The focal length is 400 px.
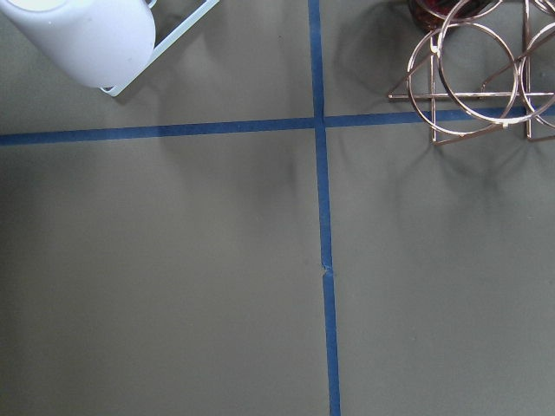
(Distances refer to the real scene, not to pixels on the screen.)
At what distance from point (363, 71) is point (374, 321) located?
0.230 m

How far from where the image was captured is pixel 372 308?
37.4cm

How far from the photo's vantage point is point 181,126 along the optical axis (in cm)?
36.5

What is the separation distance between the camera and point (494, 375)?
377mm

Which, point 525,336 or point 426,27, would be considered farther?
point 525,336

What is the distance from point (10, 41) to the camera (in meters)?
0.360

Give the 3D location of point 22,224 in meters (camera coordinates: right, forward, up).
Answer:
(-0.233, 0.367, -0.013)

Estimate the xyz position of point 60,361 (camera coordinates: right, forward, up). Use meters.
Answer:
(-0.202, 0.372, -0.140)

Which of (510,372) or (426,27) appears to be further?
(510,372)

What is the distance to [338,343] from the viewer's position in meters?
0.374

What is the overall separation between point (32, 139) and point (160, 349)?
0.735ft

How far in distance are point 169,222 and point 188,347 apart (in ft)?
0.386

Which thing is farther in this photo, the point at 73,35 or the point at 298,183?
the point at 298,183

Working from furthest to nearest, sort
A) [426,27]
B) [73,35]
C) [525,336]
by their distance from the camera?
[525,336] > [426,27] > [73,35]

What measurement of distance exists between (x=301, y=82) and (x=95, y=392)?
1.124ft

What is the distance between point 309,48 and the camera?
0.364m

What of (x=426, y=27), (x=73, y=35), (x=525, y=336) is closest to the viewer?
(x=73, y=35)

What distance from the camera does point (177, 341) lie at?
1.223 feet

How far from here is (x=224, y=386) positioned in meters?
0.375

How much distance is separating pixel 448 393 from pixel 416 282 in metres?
0.111

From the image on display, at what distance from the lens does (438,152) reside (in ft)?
1.210

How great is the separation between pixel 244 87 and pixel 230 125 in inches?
1.44

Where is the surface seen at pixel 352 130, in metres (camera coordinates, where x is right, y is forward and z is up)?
(0.068, 0.367, 0.073)
